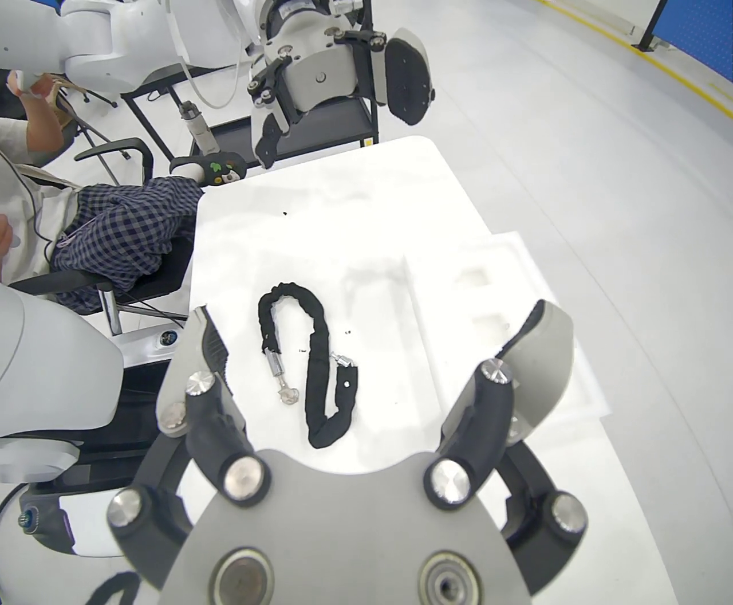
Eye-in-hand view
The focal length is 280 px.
(1) What distance is the key @ (287, 395) from the camera at? No need to be exact. Reply in plain English.
Solution: I'd estimate 431 mm.
(2) Where along the depth axis is the spot at pixel (326, 355), counting from the camera? No need to be exact. Reply in plain English.
Solution: The depth is 441 mm.
(3) what depth is the short silver pin @ (342, 361) at
No need to be exact. Reply in plain English.
Solution: It's about 436 mm away.
(4) Is the distance from the camera to the spot at pixel (239, 385) greater than the distance to the spot at pixel (559, 109)? Return a boolean.
Solution: False
(5) Which object lies further away from the lens, the silver cylinder @ (270, 361) or the spot at pixel (625, 229)? Reply in plain English.
Solution: The spot at pixel (625, 229), by depth.
(6) If I'm looking through this camera, how far away is the spot at pixel (579, 491)? No need to be exact. Reply in plain English.
Solution: 323 mm, roughly.
(7) camera to the spot at pixel (290, 479) longer than camera to the spot at pixel (446, 203)? Return a boolean.
Solution: False
(8) What's the straight distance from the key @ (287, 395) over to the short silver pin @ (342, 361)? No need to be exact. Reply in plain English.
Solution: Straight line: 102 mm.
